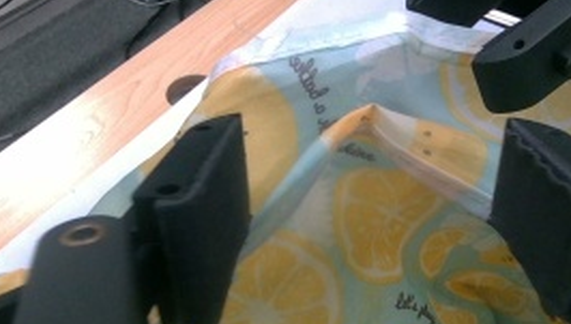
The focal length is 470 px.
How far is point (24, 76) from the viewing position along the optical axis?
4.840 feet

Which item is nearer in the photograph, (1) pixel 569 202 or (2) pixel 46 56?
(1) pixel 569 202

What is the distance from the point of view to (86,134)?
446mm

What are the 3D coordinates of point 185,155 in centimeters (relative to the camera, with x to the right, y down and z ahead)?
(-2.0, -0.1, 9.8)

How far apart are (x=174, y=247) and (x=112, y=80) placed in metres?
0.444

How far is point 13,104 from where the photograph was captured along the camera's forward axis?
4.605 ft

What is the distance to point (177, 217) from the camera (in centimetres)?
8.1

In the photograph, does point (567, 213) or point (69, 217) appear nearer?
point (567, 213)

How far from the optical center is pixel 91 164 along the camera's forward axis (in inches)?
16.65

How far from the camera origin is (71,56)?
152.7cm

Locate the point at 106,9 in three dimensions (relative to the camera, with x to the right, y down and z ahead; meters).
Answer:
(-0.590, -0.506, 1.677)

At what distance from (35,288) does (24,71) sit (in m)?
1.618

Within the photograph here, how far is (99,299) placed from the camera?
2.55 inches

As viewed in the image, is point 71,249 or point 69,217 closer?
point 71,249

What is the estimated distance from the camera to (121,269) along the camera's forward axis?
0.071 metres

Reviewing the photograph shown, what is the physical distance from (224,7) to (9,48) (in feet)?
4.175
